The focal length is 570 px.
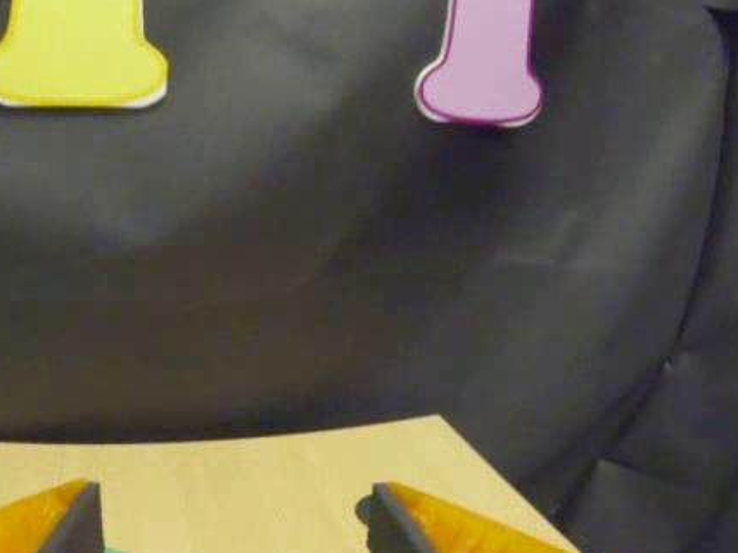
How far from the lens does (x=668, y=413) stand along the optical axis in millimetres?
727

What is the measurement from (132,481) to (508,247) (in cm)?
45.6

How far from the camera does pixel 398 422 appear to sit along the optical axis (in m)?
0.604

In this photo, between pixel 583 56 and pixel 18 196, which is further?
pixel 583 56

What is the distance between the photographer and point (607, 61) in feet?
1.839

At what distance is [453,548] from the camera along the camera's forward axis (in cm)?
11.4

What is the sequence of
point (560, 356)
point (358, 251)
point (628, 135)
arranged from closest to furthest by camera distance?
point (358, 251), point (628, 135), point (560, 356)

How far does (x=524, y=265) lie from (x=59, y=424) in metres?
0.518

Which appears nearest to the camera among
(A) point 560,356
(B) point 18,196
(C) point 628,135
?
(B) point 18,196

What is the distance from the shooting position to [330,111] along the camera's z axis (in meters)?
0.450

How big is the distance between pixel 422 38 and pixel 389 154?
126 mm

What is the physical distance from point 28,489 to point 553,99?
26.16 inches

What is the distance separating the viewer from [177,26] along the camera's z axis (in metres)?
0.381

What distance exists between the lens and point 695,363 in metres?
0.706

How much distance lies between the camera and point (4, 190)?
35.9cm

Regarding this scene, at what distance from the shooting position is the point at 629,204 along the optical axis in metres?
0.635

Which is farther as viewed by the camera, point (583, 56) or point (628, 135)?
point (628, 135)

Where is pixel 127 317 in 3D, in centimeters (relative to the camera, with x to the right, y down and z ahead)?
(-20.5, 4.2, 44.2)

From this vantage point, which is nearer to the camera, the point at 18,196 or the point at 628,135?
the point at 18,196

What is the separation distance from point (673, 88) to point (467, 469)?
1.881 ft

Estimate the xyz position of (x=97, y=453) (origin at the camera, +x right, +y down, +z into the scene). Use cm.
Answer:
(-24.4, 19.5, 45.2)

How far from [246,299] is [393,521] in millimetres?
374

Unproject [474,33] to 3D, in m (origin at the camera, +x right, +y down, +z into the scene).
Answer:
(0.112, -0.255, 0.478)
